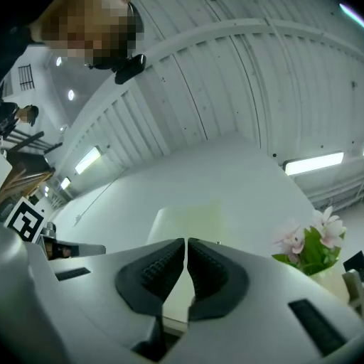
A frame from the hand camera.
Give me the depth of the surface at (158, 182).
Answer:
About 89 cm.
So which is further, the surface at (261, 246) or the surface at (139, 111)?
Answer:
The surface at (139, 111).
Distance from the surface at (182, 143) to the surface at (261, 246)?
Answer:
About 155 cm.
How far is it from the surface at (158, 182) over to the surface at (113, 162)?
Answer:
About 169 cm.
